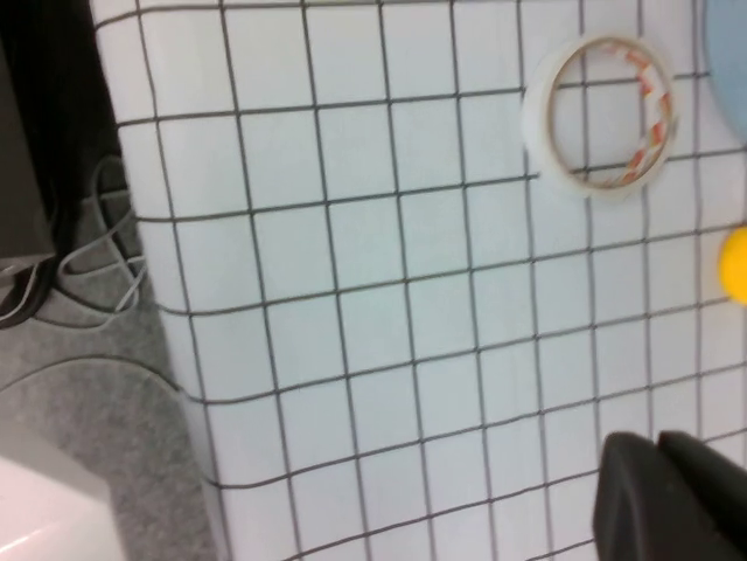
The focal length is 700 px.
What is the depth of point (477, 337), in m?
0.415
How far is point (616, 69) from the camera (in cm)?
41.4
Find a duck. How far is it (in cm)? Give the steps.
Position in the image: (735, 262)
Endpoints: (732, 231), (732, 299)
Size in pixels = 299 - 231 = 68 px
Actual size ≈ 4.4 cm
Distance from the camera = focal length × actual size / size in pixels = 700 × 4.4 / 68 = 45.3 cm
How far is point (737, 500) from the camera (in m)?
0.090
